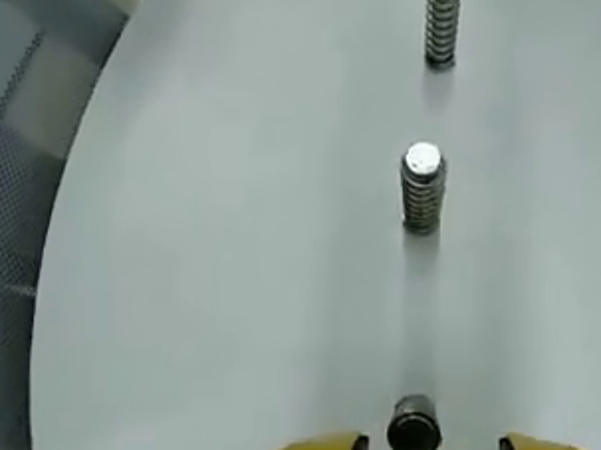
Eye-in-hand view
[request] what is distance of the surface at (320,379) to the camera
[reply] 16.8 cm
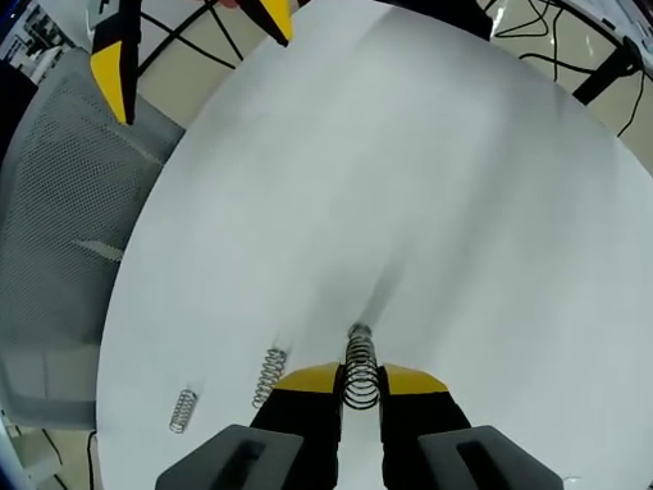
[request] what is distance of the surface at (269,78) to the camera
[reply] 23.3 cm
